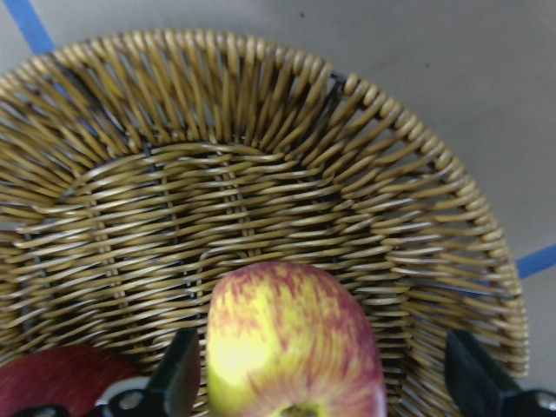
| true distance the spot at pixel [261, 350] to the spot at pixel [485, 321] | 9.7 centimeters. |
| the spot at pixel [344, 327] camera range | 14.4 centimeters. |
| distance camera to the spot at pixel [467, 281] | 17.1 centimeters. |
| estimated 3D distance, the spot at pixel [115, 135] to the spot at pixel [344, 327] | 12.0 centimeters. |
